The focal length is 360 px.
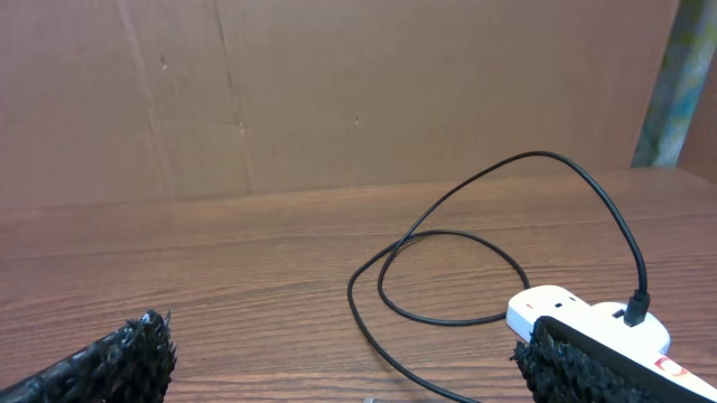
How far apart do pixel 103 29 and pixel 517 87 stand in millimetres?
649

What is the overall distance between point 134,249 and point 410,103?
0.470 metres

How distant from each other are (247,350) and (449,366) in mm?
181

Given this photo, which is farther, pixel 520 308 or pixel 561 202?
pixel 561 202

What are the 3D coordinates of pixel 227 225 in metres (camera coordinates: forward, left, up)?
(0.555, 0.194, -0.039)

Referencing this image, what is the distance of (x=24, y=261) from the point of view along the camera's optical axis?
50.0 centimetres

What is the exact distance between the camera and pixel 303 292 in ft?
1.315

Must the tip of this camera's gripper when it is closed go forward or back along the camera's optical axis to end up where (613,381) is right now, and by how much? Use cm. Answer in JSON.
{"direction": "back", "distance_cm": 2.9}

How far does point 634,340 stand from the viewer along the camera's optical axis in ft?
0.814

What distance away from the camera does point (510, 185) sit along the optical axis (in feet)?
2.027

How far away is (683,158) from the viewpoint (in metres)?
0.628

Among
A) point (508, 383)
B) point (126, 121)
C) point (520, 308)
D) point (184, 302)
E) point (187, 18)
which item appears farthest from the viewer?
point (126, 121)

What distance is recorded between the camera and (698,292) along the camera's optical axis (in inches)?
14.23

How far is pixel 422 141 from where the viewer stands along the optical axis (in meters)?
0.628

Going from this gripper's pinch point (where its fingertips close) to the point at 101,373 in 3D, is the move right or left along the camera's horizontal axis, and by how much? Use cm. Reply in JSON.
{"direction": "left", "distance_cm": 4.8}

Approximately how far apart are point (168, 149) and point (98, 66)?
0.517 feet

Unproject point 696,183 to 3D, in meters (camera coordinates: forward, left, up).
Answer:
(0.584, -0.553, 0.027)

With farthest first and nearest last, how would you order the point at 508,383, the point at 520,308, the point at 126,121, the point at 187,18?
the point at 126,121 > the point at 187,18 > the point at 520,308 > the point at 508,383

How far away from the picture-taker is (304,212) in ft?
1.893

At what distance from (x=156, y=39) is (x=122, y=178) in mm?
250

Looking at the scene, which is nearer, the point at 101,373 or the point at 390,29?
the point at 101,373

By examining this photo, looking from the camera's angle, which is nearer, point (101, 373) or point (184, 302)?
point (101, 373)

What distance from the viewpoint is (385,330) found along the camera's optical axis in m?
0.344

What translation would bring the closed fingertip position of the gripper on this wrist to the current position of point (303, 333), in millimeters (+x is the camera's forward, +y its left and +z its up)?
(253, 50, -93)

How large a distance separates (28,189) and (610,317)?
2.828 feet

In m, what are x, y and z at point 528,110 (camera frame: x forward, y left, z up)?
(0.609, -0.291, 0.151)

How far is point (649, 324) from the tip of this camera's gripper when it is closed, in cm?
26.8
